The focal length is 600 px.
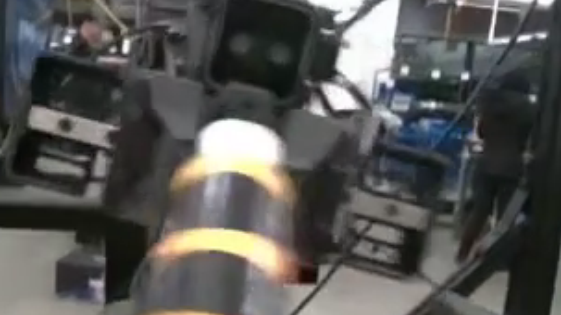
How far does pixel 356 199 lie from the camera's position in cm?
26.0

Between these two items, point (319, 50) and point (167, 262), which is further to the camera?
point (319, 50)

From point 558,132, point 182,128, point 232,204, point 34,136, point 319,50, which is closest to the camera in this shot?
point 232,204

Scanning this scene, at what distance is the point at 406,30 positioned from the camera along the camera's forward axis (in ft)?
16.974

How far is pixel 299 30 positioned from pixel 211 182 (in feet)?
0.439

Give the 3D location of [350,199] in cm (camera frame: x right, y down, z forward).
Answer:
(2.9, 1.8, 25.6)

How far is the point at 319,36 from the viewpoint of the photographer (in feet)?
0.909

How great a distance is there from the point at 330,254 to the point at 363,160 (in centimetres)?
4.2

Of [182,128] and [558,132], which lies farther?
[558,132]

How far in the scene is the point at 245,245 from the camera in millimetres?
135

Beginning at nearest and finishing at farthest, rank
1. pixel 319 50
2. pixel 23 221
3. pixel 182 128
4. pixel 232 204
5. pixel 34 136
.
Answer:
1. pixel 232 204
2. pixel 182 128
3. pixel 34 136
4. pixel 319 50
5. pixel 23 221

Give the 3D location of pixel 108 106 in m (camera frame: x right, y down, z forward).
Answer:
(-0.074, -0.022, 0.254)

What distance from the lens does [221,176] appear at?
0.157 m

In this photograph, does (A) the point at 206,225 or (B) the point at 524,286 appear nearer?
(A) the point at 206,225

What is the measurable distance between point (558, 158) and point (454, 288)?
0.512 feet

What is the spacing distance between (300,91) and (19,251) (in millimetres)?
3838

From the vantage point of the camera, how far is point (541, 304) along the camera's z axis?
60.5cm

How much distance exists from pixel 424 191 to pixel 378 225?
0.024 metres

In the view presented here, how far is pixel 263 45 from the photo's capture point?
0.270m

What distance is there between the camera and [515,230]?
59.4cm

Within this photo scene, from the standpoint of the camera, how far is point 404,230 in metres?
0.262

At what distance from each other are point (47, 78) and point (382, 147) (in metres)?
0.145

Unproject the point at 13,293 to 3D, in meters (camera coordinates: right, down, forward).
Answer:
(-1.412, 0.717, 3.014)
